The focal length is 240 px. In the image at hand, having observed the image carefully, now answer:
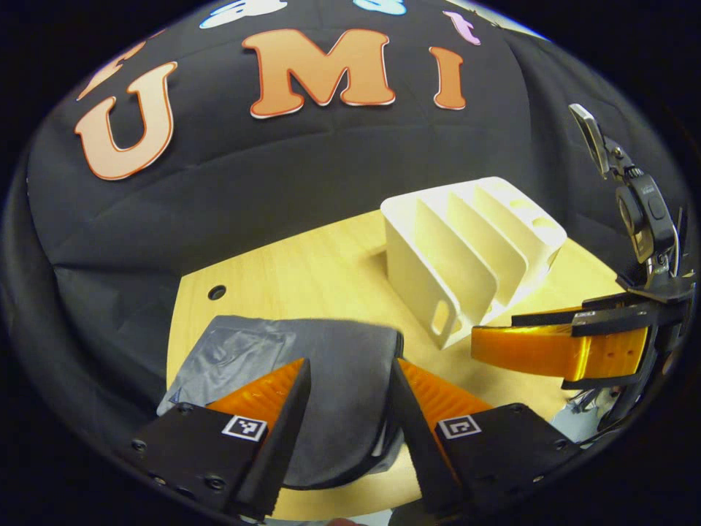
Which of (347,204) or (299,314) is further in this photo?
(347,204)

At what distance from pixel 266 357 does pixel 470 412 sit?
0.341 m

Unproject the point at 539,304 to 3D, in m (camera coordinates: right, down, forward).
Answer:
(0.422, 0.100, 0.384)

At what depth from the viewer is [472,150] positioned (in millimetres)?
715

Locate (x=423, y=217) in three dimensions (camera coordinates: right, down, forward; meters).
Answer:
(0.142, -0.100, 0.427)

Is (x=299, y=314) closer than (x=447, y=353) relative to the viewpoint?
No

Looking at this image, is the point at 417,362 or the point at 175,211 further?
the point at 175,211

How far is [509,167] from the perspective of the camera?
864 mm

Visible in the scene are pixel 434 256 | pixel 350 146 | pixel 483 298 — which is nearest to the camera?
pixel 483 298

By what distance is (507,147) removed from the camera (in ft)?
2.508

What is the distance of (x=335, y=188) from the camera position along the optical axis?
2.048ft

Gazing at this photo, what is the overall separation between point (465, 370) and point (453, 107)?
843 millimetres

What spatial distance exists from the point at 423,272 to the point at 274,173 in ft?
1.448

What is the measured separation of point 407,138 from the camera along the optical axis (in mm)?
584

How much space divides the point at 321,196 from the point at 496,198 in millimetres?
447

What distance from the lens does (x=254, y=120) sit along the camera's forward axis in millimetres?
396

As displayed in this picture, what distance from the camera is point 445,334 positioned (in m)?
0.333

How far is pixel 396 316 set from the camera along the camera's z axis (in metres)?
0.424

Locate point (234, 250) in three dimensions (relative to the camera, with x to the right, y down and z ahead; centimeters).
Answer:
(-34.1, -4.4, 62.3)

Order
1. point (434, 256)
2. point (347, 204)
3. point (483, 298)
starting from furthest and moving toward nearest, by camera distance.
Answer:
point (347, 204), point (434, 256), point (483, 298)

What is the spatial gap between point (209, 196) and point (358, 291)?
44.6 cm

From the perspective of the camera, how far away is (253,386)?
103 mm

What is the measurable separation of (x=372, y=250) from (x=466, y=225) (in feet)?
0.814
